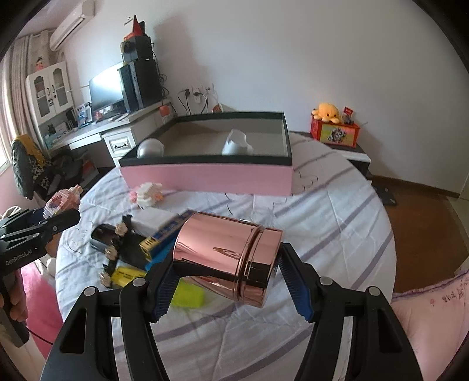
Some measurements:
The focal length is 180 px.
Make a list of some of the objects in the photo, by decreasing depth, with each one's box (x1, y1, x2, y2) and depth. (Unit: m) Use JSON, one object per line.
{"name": "computer monitor", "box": [89, 62, 123, 113], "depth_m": 1.064}
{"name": "red box", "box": [310, 114, 360, 148], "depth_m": 0.992}
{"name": "yellow plush toy", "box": [312, 103, 341, 124], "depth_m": 0.927}
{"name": "white round object", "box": [137, 138, 164, 158], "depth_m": 0.267}
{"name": "white round object", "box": [222, 129, 254, 155], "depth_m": 0.245}
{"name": "pink and white figurine", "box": [129, 182, 164, 209], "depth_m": 0.237}
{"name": "pink box", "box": [120, 112, 293, 196], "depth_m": 0.232}
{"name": "blue and yellow box", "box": [140, 210, 197, 261], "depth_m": 0.154}
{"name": "yellow-green plastic object", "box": [111, 267, 146, 287], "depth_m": 0.150}
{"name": "yellow-green plastic object", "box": [170, 279, 205, 308], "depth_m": 0.135}

